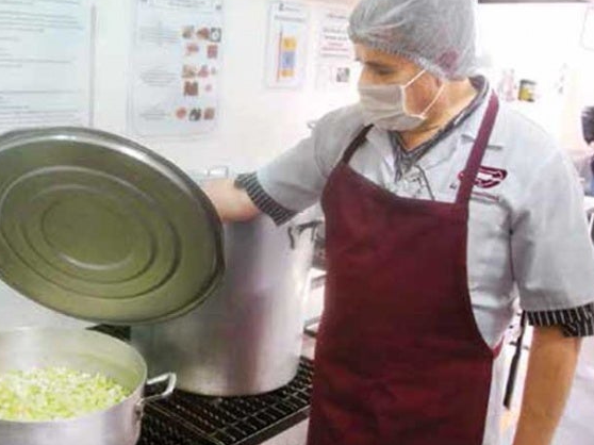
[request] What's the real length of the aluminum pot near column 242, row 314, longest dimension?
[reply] Approx. 0.40 metres
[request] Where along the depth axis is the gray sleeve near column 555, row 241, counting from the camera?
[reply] Approx. 1.65 metres
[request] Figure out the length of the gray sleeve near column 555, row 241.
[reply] Approx. 0.24 metres
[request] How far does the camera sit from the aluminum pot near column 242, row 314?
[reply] Approx. 1.89 metres
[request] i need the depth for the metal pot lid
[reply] Approx. 1.75 metres
